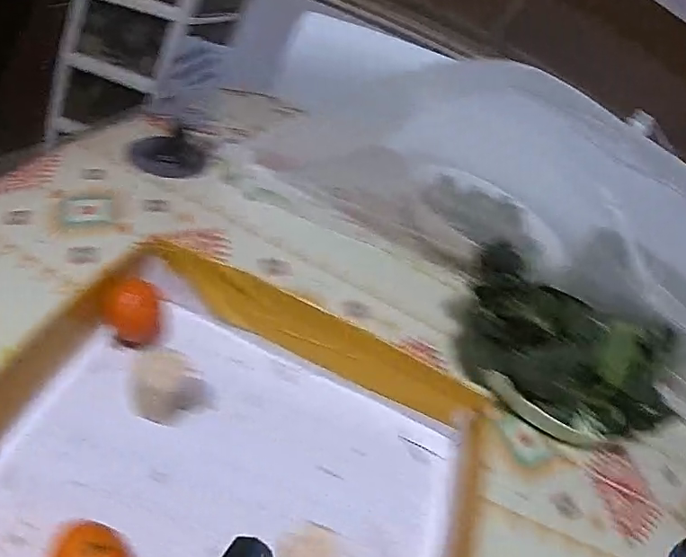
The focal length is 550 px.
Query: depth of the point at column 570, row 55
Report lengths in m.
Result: around 1.346 m
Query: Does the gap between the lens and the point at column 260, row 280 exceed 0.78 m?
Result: no
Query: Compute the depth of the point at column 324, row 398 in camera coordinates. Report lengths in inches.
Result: around 12.7 in
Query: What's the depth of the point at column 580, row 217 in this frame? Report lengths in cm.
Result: around 55.7 cm
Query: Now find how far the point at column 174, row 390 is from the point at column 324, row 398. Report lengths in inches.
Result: around 3.9 in
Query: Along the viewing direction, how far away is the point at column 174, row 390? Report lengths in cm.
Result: around 25.7 cm
